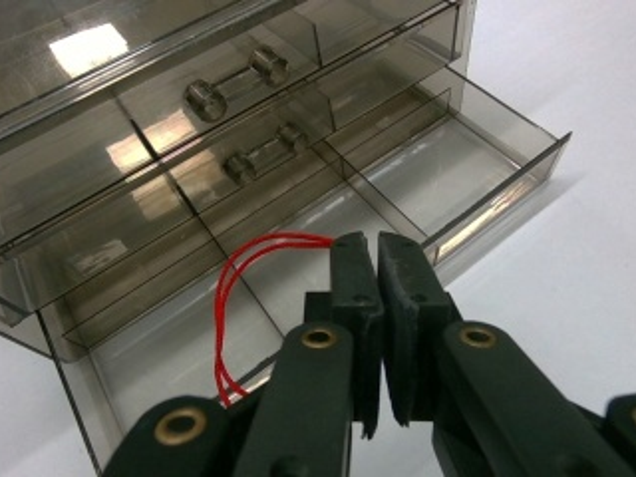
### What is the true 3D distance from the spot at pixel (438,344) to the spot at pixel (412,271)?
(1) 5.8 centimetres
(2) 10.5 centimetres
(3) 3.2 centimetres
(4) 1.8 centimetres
4

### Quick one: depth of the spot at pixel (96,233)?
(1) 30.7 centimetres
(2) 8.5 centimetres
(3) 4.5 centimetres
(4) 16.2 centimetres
4

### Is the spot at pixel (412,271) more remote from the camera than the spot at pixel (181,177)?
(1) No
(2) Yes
1

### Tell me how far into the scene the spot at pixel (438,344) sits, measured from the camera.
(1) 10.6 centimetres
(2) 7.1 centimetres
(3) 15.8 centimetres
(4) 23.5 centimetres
2

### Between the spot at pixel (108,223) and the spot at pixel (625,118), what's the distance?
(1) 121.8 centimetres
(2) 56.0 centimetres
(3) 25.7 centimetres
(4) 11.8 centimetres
3

